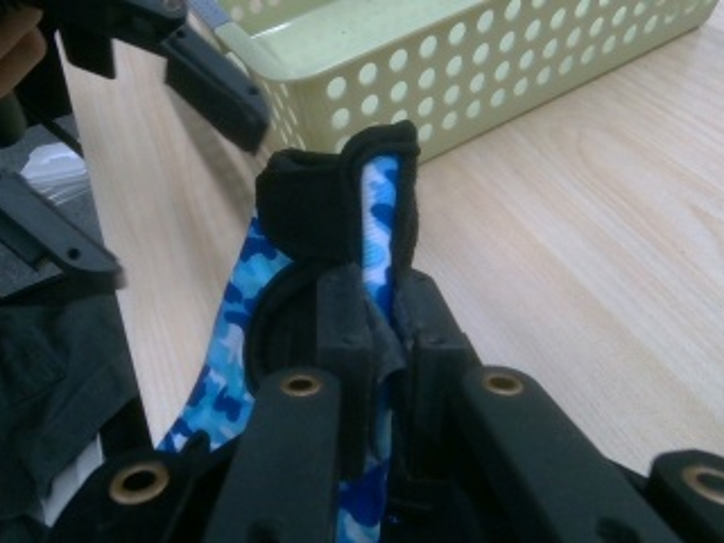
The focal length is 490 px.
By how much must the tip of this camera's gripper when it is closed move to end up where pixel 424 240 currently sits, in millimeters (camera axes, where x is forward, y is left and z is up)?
(127, -29, 21)

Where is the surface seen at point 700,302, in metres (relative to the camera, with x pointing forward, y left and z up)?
(0.208, -0.136, -0.012)

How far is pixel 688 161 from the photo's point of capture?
0.828ft

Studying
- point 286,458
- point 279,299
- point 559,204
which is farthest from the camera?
point 559,204

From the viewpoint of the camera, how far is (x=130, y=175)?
0.955 ft

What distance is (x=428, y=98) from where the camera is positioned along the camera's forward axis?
23.4 cm

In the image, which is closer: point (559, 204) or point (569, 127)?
point (559, 204)

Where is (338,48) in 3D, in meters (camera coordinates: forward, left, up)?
(0.343, 0.017, 0.156)

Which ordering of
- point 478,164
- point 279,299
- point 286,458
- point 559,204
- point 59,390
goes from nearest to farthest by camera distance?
point 286,458
point 279,299
point 559,204
point 478,164
point 59,390

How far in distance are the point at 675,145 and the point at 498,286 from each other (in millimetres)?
126

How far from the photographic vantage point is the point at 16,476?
26.1 centimetres

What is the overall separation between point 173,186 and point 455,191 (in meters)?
0.161

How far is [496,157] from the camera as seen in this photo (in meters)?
0.267

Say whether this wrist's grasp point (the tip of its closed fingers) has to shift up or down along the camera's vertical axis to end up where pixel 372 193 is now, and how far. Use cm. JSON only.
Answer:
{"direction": "up", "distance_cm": 2.3}

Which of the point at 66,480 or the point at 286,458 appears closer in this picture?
the point at 286,458

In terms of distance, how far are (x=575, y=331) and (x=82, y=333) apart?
31.4 cm

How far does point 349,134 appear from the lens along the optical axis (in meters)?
0.223

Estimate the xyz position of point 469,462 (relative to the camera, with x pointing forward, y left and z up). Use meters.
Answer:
(0.068, -0.015, -0.026)

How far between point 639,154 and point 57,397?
1.193 feet

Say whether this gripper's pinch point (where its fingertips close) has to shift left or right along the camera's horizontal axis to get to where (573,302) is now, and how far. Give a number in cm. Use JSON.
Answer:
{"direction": "right", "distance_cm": 8.8}

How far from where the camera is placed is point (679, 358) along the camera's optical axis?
19.5 centimetres

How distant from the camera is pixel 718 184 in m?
0.242

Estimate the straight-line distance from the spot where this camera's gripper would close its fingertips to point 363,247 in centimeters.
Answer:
1.5

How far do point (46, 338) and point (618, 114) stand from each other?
1.279 feet

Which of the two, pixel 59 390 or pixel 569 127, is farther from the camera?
pixel 59 390

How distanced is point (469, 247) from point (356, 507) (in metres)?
0.168

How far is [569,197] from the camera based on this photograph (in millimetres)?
246
